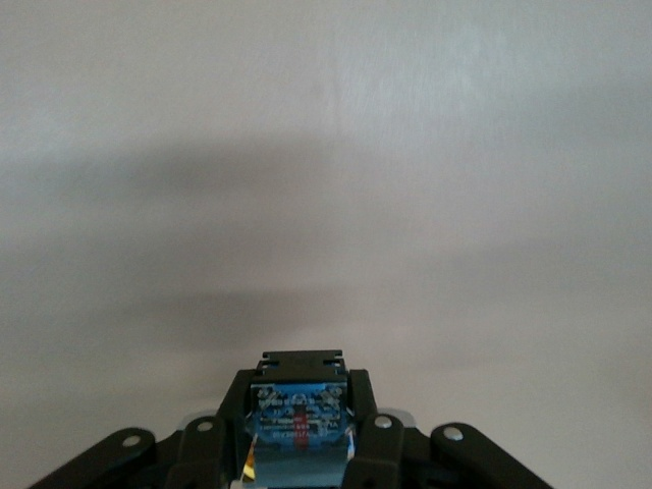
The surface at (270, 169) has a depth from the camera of two hundred thirty-four millimetres.
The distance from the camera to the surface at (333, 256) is two hundred fifty-one millimetres.
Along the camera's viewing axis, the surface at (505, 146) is two hundred thirty-six millimetres out.
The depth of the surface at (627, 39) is two hundred twenty-one millimetres.
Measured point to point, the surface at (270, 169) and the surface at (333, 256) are sixty-six millimetres apart.
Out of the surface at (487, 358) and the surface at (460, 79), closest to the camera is the surface at (460, 79).
